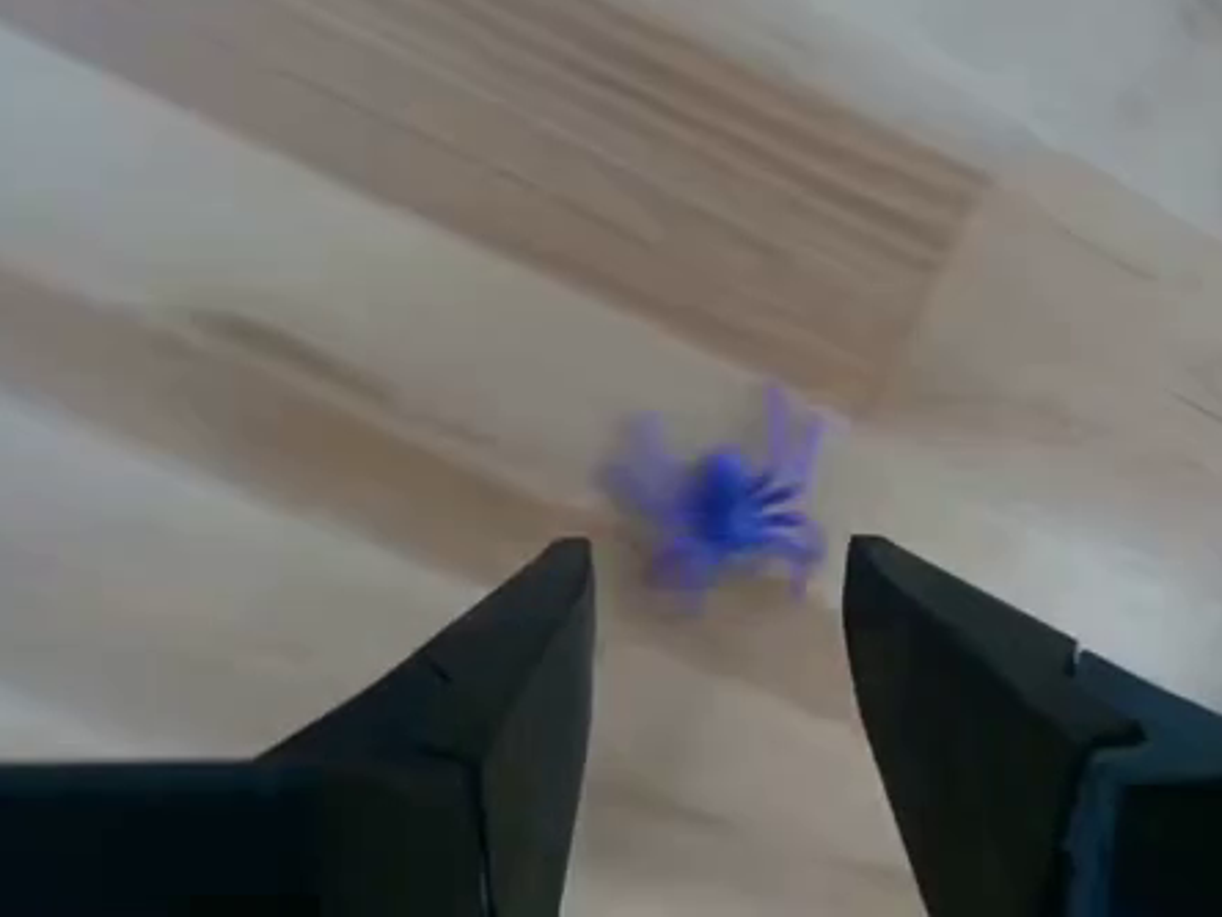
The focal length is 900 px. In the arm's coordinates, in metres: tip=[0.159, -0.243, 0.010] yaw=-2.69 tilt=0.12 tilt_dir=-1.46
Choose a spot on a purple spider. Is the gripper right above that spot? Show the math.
Purple spider: pixel (719, 502)
Going straight down, the gripper lands at: (714, 516)
Offset right in the image: about 0.001 m
Offset up in the image: about 0.002 m
Image right, in the arm's axes = (cos(yaw), sin(yaw)) = (cos(-2.69), sin(-2.69)) = (-0.900, -0.436)
Image up, in the arm's axes = (-sin(yaw), cos(yaw)) = (0.436, -0.900)
Move = offset right * image right + offset up * image up = 0.001 * (-0.900, -0.436) + 0.002 * (0.436, -0.900) = (0.000, -0.002) m
New position = tip + move = (0.159, -0.243) + (0.000, -0.002) = (0.159, -0.245) m
Distance to move = sqrt(0.000^2 + (-0.002)^2) = 0.002 m
Lined up (within 0.02 m)? 0.002 < 0.02, so yes
